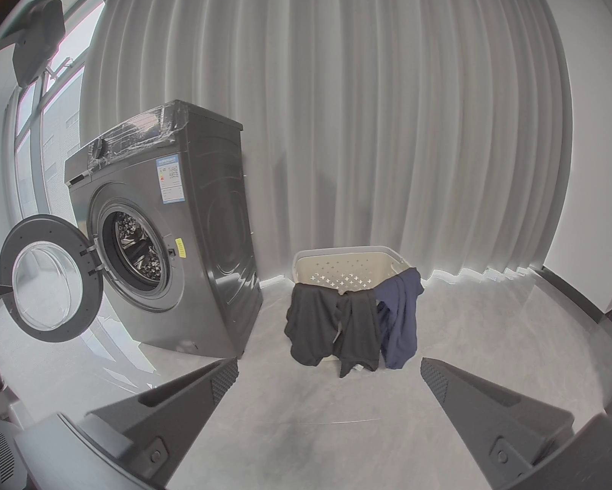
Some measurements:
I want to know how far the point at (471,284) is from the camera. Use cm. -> 100.9 cm from the camera.
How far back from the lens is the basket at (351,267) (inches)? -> 30.6 in from the camera.
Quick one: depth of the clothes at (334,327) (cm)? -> Estimated at 54.0 cm.
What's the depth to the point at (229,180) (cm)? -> It's roughly 65.4 cm from the lens.
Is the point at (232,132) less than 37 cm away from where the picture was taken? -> Nope.
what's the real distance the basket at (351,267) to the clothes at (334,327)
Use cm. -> It comes to 29.8 cm.
